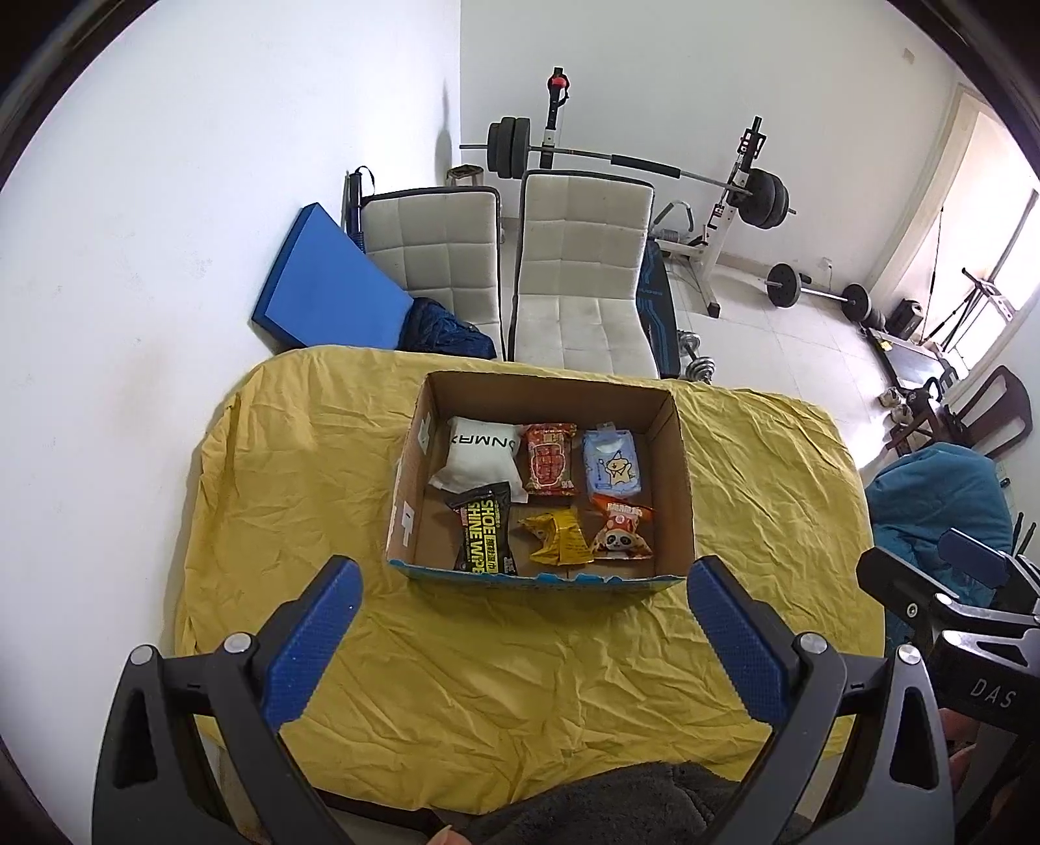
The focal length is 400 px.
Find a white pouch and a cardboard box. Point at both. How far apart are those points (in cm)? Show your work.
White pouch: at (481, 453), depth ≈ 48.5 cm
Cardboard box: at (424, 538), depth ≈ 48.2 cm
Difference in the image plane ≈ 13.1 cm
Depth difference = 48.5 − 48.2 = 0.3 cm
Distance = √(difference in the image plane² + depth difference²) = √(13.1² + 0.3²) = 13.1 cm
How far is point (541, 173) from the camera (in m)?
0.895
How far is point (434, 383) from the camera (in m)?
0.501
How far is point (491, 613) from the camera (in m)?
0.441
